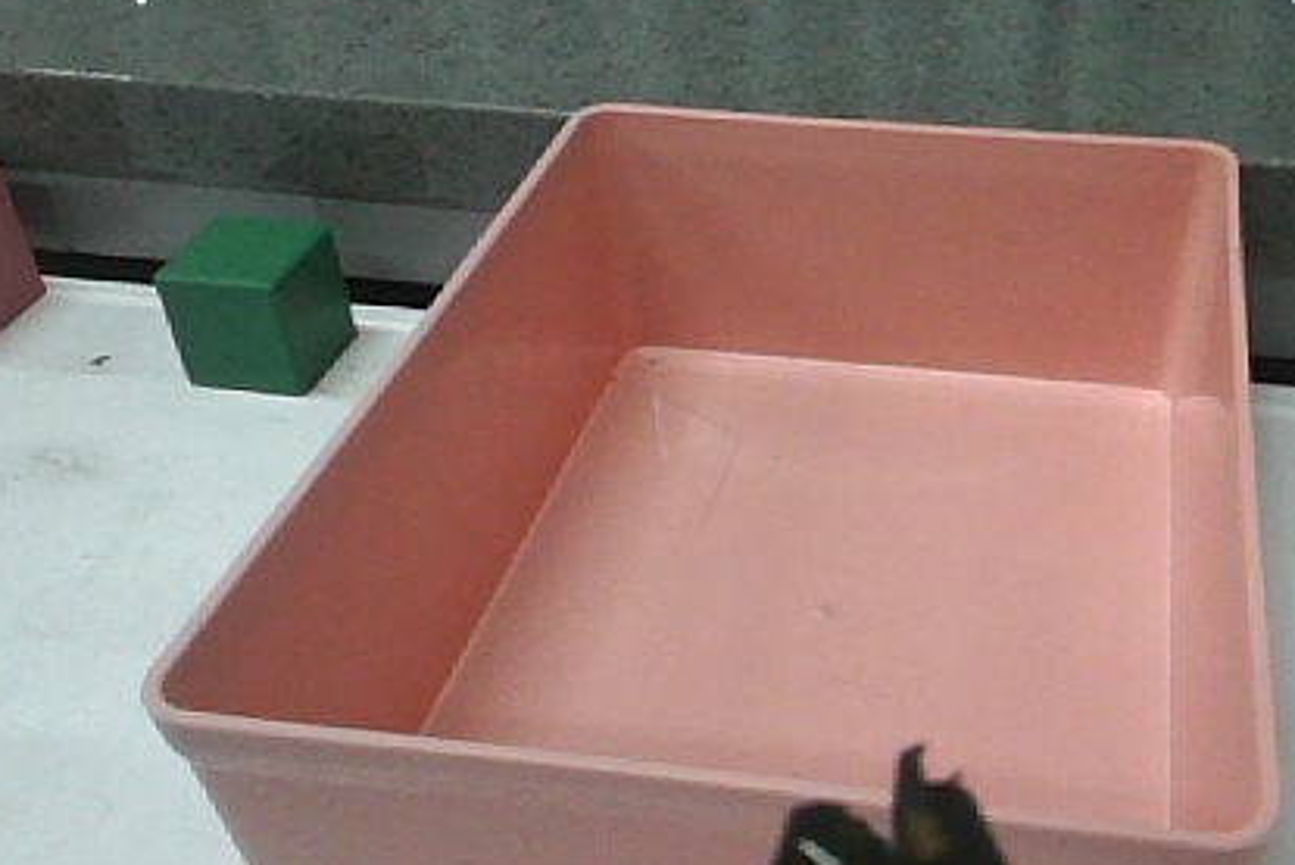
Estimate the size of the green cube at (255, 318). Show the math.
Physical size ~ 6.6 cm
Edge pixels: (255, 220), (255, 388)
Size in the image = 388 - 220 = 168 px
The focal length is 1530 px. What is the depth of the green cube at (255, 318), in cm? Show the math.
Distance from the camera = focal length * physical size / size in the image = 1530 * 6.6 / 168 = 60.1 cm
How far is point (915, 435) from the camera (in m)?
0.57
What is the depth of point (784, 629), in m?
0.49
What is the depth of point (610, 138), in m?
0.56
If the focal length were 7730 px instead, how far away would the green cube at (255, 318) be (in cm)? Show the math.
Distance from the camera = focal length * physical size / size in the image = 7730 * 6.6 / 168 = 303.7 cm
